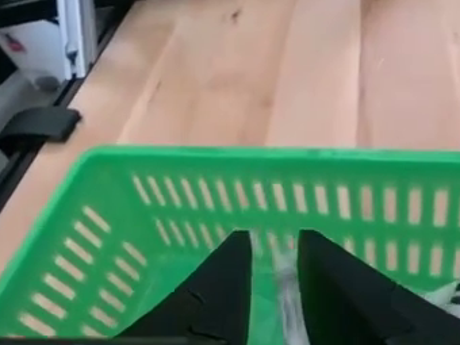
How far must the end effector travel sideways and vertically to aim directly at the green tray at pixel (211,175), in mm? Left 20 millimetres, up 0 millimetres
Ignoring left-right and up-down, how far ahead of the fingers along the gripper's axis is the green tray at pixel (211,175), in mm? 47 millimetres
